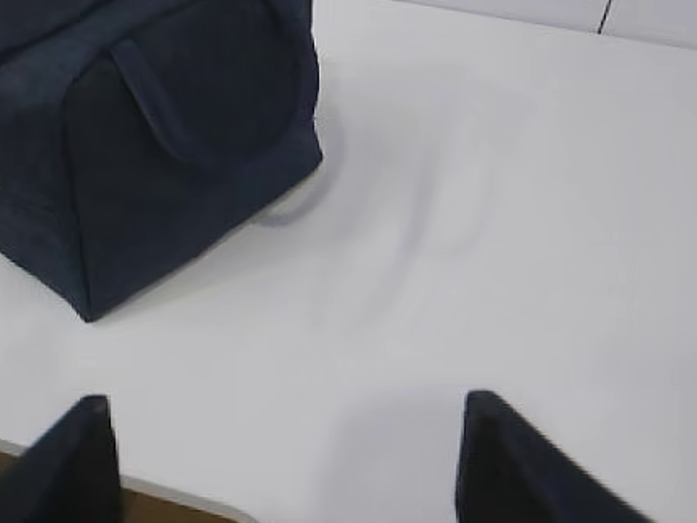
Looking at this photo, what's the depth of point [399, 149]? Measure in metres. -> It's about 0.672 metres away.
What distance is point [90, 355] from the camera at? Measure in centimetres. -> It's 50.2 centimetres away.
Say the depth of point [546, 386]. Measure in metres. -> The depth is 0.511 metres.
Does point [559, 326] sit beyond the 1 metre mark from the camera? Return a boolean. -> false
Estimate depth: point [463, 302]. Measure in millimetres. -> Around 556 millimetres.
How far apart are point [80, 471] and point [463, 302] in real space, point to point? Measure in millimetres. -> Best guess: 475 millimetres.
